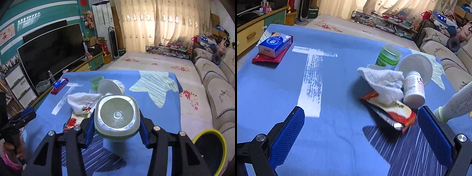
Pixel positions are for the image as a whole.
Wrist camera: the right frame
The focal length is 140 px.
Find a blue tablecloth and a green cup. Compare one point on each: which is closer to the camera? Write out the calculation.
Blue tablecloth: at (326, 148), depth ≈ 17.1 cm
Green cup: at (388, 55), depth ≈ 31.7 cm
Comparison: 17.1 < 31.7
Closer to the camera: blue tablecloth
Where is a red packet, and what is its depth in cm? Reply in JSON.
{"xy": [272, 60], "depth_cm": 26.7}
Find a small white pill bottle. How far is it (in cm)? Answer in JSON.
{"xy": [414, 89], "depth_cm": 26.4}
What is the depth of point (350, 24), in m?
2.28
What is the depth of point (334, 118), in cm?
21.6
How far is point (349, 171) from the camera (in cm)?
15.1
